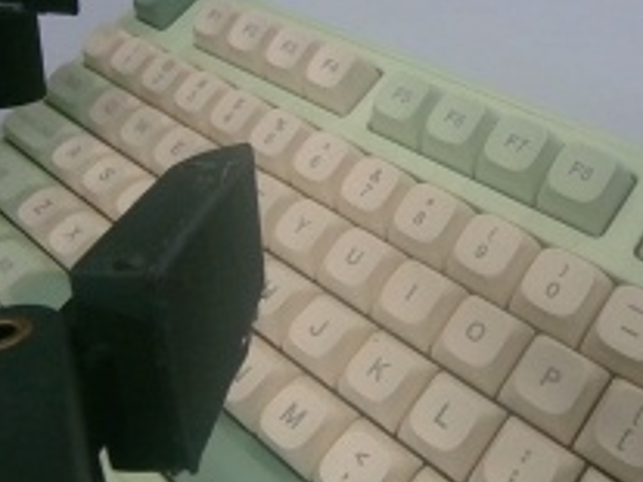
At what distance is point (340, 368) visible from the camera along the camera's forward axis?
159 mm

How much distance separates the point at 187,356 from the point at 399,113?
0.400 feet

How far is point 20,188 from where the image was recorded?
0.23m

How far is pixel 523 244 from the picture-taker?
0.498 ft

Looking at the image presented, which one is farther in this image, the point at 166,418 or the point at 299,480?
the point at 299,480

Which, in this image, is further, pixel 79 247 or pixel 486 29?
pixel 486 29

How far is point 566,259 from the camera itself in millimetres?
146

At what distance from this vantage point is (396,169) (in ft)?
0.57

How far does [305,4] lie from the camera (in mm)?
289

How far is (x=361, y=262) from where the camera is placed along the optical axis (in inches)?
6.65

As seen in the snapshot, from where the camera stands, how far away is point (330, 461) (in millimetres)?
146

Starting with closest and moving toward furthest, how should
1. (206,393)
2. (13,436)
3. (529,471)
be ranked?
(13,436) → (206,393) → (529,471)

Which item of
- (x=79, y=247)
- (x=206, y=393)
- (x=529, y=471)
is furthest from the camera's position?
(x=79, y=247)

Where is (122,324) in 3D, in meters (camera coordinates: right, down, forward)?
(-0.020, 0.008, 0.074)

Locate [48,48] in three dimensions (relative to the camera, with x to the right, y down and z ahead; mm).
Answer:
(-126, -91, 332)

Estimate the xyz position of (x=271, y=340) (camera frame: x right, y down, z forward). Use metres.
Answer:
(-0.011, 0.024, 0.171)

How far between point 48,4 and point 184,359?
182 millimetres

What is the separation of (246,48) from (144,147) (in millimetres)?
45

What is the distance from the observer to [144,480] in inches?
6.54

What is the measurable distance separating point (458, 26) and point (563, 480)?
0.18 metres

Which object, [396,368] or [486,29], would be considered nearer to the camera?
[396,368]

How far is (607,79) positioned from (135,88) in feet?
0.53
